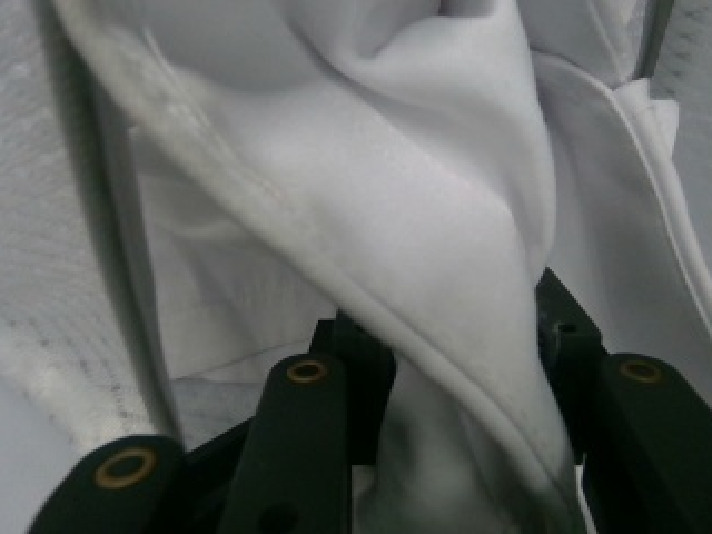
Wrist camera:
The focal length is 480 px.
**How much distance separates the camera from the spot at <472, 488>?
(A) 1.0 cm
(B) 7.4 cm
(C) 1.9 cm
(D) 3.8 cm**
(B) 7.4 cm

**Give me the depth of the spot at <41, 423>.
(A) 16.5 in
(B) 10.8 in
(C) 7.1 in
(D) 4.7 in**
(D) 4.7 in

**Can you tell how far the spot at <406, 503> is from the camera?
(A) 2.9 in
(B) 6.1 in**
(A) 2.9 in

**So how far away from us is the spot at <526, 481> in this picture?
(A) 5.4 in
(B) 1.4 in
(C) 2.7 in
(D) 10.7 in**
(C) 2.7 in

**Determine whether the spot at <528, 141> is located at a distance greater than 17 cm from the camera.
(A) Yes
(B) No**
(B) No

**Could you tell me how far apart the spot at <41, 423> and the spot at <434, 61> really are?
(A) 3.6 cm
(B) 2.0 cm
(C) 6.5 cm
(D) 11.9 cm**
(D) 11.9 cm

